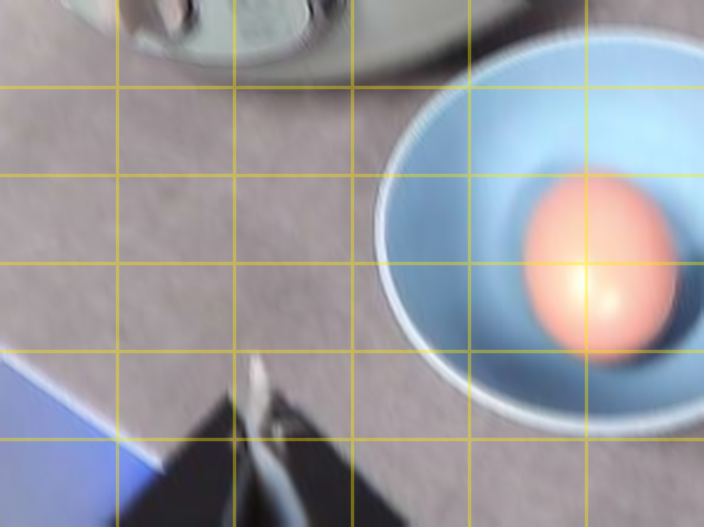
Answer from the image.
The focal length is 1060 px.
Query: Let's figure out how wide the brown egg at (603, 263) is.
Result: 0.043 m
